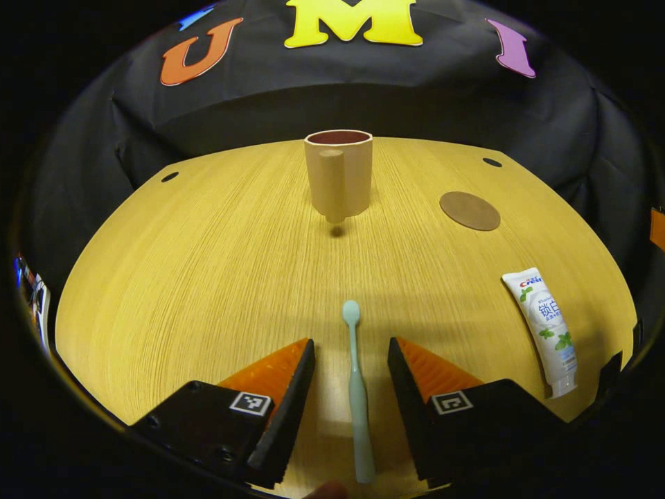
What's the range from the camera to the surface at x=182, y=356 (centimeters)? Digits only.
14.7
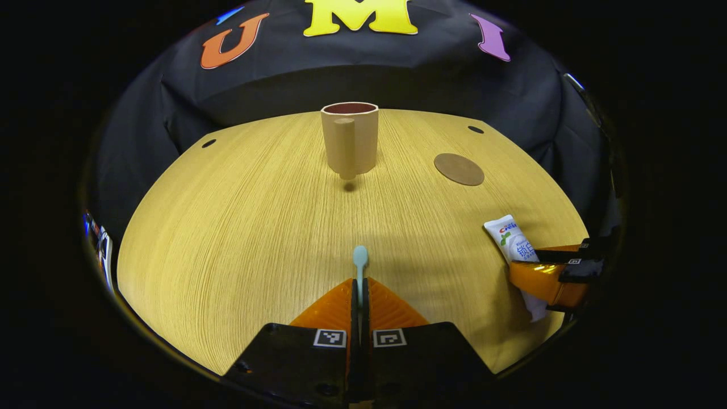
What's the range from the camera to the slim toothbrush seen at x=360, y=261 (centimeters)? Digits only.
16.3
